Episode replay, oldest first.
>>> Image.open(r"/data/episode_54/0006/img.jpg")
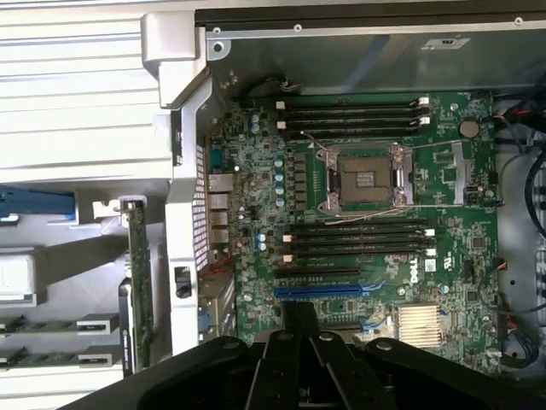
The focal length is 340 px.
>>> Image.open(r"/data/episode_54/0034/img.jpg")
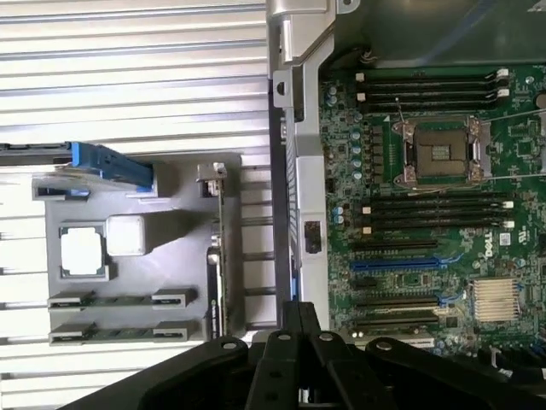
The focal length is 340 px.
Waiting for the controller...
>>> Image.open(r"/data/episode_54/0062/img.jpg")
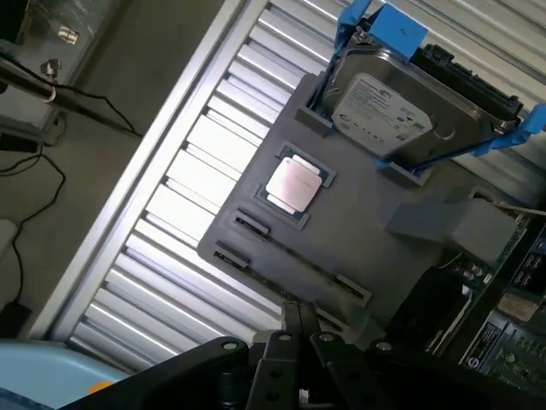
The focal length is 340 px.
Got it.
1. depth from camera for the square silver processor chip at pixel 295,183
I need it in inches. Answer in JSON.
{"value_in": 12.2}
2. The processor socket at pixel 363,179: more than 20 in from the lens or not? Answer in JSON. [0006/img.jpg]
{"value": false}
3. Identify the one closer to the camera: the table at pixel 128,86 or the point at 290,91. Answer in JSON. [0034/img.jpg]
{"value": "point at 290,91"}
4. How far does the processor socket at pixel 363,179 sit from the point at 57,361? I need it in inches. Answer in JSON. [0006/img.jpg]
{"value_in": 15.1}
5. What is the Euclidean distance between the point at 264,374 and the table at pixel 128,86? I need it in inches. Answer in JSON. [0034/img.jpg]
{"value_in": 14.9}
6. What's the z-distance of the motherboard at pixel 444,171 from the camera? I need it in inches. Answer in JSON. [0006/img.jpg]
{"value_in": 14.0}
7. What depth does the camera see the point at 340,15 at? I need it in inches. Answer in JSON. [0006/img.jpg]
{"value_in": 8.2}
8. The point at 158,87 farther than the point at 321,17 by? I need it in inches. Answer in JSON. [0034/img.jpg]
{"value_in": 6.7}
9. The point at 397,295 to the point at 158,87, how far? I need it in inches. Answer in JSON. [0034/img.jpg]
{"value_in": 13.7}
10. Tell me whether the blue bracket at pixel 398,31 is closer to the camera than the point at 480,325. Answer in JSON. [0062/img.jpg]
{"value": true}
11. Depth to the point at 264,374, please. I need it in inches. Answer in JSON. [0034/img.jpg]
{"value_in": 3.3}
